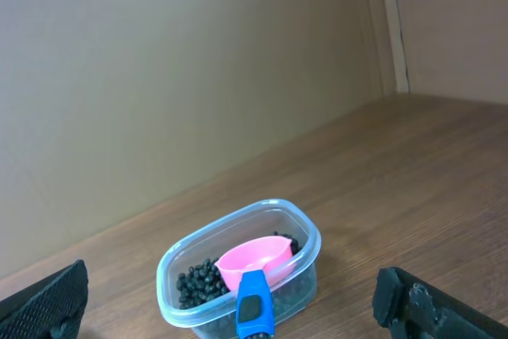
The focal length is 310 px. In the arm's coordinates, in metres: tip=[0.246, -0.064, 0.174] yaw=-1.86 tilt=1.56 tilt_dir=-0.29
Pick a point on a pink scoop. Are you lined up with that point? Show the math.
Pink scoop: pixel (264, 252)
Going straight down, the gripper lands: below the image
Offset right in the image ~ -0.018 m
Offset up in the image ~ 0.156 m
Image right, in the arm's axes = (cos(yaw), sin(yaw)) = (cos(-1.86), sin(-1.86)) = (-0.285, -0.958)
Image up, in the arm's axes = (-sin(yaw), cos(yaw)) = (0.958, -0.285)
Move = offset right * image right + offset up * image up = -0.018 * (-0.285, -0.958) + 0.156 * (0.958, -0.285) = (0.155, -0.027) m
New position = tip + move = (0.246, -0.064) + (0.155, -0.027) = (0.401, -0.091) m
Distance to move = sqrt(0.155**2 + (-0.027)**2) = 0.157 m
Lined up (within 0.02 m)? 0.157 >= 0.02, so no
